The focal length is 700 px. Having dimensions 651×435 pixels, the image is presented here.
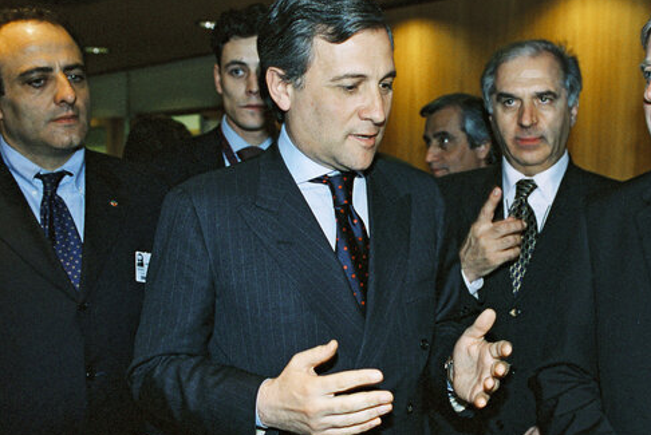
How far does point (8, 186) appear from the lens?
1936 mm

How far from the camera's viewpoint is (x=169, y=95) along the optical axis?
9897 millimetres

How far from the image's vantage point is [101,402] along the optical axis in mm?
1881

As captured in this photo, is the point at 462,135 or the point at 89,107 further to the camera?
the point at 462,135

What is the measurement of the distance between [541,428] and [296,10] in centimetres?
114

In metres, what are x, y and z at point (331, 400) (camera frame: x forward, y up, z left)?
(1.22, -0.33, -0.01)

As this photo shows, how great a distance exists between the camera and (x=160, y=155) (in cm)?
294

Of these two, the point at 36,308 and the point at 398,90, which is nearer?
the point at 36,308

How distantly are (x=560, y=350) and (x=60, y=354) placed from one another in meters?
1.26

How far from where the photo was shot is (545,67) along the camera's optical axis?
7.82 ft

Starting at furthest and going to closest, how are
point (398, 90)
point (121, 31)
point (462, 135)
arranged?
1. point (121, 31)
2. point (398, 90)
3. point (462, 135)

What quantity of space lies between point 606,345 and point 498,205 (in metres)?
0.87

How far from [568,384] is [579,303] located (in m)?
0.20

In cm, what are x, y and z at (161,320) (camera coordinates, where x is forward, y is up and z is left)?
(151, -22, 35)

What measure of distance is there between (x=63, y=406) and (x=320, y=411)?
3.00 feet

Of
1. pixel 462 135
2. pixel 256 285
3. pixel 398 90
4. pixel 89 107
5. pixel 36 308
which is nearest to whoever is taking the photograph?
pixel 256 285

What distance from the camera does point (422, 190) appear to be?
1802mm

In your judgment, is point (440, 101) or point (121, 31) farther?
point (121, 31)

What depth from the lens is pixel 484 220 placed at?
2.04m

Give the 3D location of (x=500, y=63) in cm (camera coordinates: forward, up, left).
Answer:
(248, 55, -63)

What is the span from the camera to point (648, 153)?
4744mm

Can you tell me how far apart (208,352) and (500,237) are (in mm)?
900

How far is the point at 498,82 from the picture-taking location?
96.6 inches
